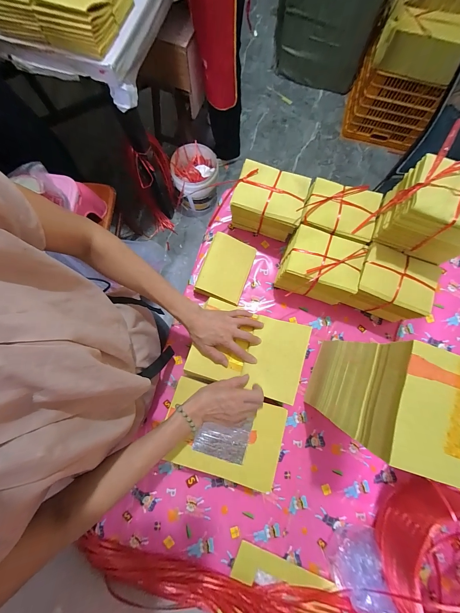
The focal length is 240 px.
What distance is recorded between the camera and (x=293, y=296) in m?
0.652

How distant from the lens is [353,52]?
4.632ft

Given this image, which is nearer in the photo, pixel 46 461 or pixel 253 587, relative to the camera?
pixel 46 461

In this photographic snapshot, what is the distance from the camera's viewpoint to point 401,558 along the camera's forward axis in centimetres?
47.4

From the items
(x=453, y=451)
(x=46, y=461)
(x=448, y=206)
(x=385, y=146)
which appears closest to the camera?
(x=46, y=461)

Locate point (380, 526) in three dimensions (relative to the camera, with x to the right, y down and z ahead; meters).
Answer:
(0.336, 0.491, 0.545)

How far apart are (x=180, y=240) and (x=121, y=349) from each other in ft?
4.036

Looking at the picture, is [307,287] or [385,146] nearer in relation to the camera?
[307,287]

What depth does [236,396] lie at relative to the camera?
1.387 ft

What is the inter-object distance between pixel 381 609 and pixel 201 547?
14.39 inches

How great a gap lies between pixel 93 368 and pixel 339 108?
2.021 metres

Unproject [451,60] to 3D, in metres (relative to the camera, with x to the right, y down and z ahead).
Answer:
(0.975, -1.085, 1.074)

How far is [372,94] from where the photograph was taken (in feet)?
4.308

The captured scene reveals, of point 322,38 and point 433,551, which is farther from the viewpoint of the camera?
point 322,38

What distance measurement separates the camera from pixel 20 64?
75.3 centimetres

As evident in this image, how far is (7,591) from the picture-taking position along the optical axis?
238 mm

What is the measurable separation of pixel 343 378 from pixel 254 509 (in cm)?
36.7

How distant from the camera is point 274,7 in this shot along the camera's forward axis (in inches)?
65.54

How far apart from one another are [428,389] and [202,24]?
1.412 meters

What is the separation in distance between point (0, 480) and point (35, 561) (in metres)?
0.172

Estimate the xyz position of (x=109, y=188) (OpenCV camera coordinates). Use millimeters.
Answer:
(-535, -524, 1086)

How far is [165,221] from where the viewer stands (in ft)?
4.856

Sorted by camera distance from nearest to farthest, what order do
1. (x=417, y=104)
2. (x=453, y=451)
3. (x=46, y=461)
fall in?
(x=46, y=461), (x=453, y=451), (x=417, y=104)
